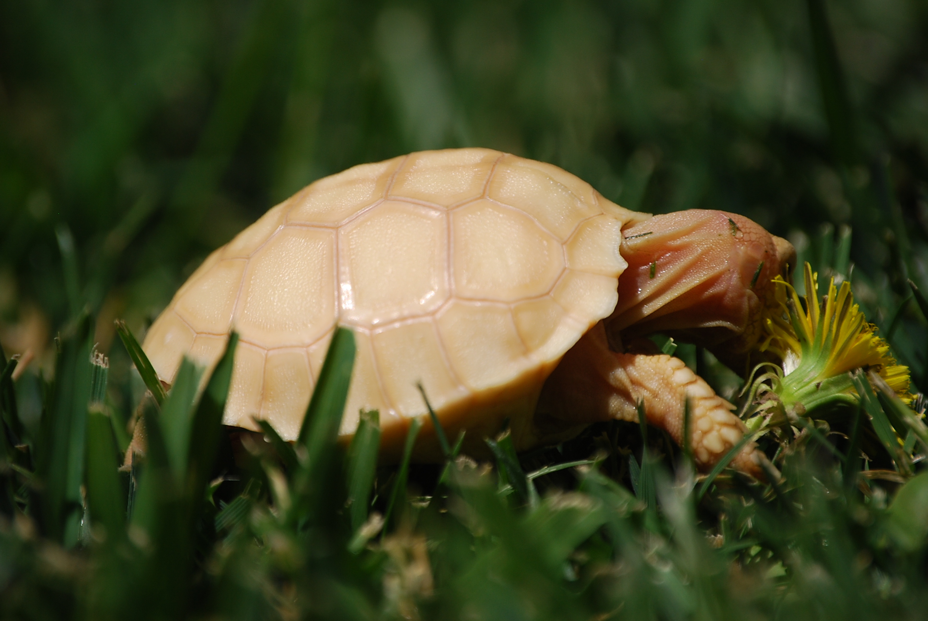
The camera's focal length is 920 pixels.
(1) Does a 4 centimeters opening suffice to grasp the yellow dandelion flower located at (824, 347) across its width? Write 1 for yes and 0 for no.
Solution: 1
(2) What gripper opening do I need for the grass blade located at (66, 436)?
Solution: 0.5 centimeters
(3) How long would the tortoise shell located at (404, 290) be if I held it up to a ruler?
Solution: 6.2 centimeters
